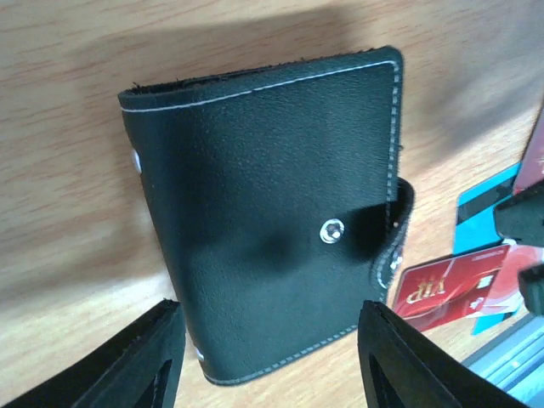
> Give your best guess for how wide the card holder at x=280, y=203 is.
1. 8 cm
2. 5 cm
1
